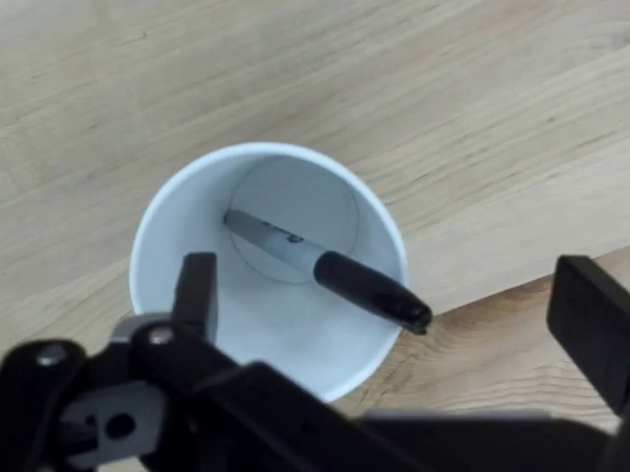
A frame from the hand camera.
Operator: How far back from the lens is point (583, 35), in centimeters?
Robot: approximately 27.4 centimeters
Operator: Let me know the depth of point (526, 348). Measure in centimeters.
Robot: approximately 30.9 centimeters
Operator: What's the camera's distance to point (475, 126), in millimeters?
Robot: approximately 286 millimeters
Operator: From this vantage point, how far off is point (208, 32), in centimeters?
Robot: approximately 28.2 centimeters
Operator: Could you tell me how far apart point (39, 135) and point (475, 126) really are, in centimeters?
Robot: approximately 20.9 centimeters
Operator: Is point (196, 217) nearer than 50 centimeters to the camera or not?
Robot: yes
